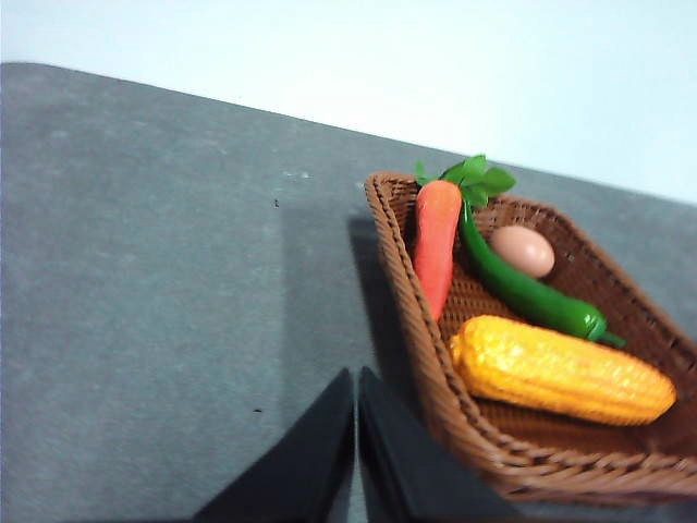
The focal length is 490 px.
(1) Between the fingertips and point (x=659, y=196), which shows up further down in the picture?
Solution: the fingertips
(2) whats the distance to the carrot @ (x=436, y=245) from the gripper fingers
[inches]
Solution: 10.1 in
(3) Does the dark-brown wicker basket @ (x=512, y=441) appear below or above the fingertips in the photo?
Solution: below
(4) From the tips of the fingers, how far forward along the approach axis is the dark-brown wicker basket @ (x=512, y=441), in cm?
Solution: 5.9 cm
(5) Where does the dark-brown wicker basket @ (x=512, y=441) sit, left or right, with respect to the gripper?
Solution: right
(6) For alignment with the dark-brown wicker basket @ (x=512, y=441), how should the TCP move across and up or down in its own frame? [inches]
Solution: right 2.5 in and down 2.7 in
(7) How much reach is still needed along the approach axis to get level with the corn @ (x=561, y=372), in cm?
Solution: 13.4 cm
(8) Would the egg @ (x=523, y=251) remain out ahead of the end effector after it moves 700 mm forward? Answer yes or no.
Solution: no
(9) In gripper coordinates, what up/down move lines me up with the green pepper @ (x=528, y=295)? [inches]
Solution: down 3.3 in
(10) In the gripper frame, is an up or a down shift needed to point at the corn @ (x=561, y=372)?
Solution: down
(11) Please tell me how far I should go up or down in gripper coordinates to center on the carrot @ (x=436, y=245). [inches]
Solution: down 1.8 in
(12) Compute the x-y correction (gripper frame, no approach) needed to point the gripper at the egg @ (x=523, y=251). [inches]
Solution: right 5.5 in and down 2.6 in
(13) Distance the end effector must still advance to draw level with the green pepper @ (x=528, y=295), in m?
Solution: 0.237 m
